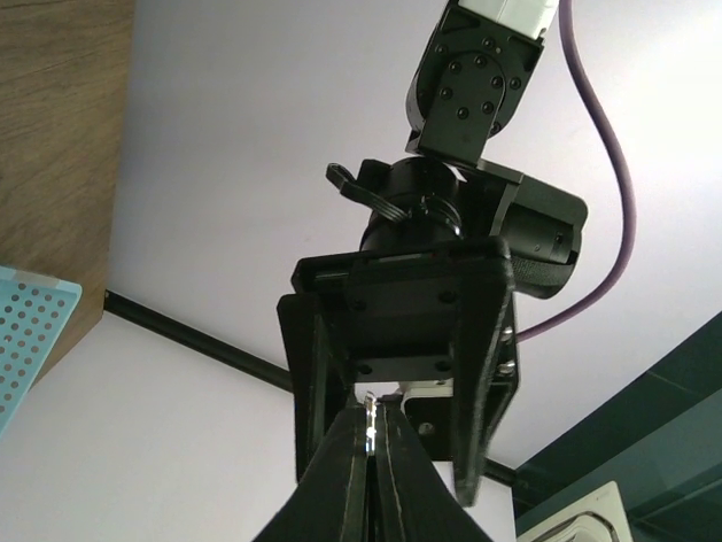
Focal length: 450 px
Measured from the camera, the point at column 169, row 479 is 73.2 cm away.
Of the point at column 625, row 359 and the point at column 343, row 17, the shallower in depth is the point at column 343, row 17.
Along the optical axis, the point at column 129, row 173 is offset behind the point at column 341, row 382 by 53.6 cm.
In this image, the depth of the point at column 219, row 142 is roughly 68.4 cm.
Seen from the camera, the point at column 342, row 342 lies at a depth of 21.6 cm.
